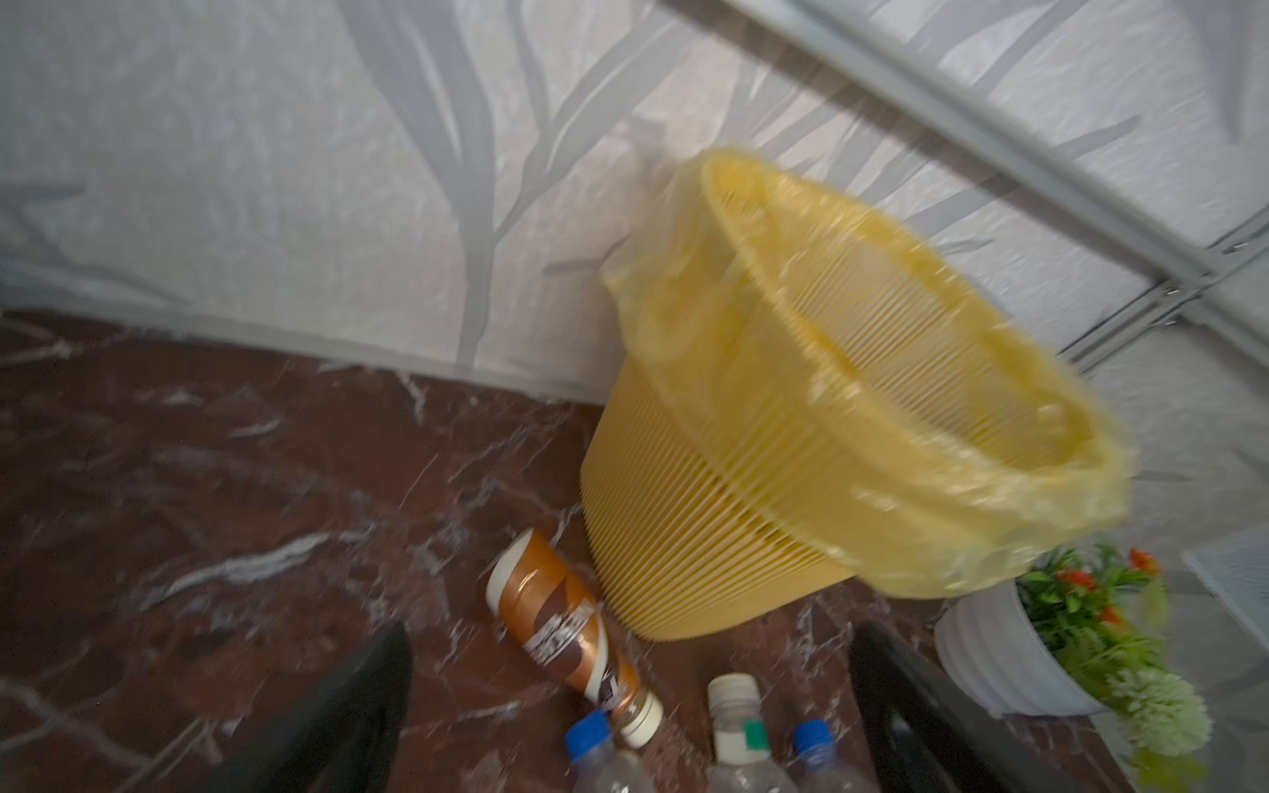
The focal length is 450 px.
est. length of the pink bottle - pink bottle not visible
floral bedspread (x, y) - floral bedspread not visible
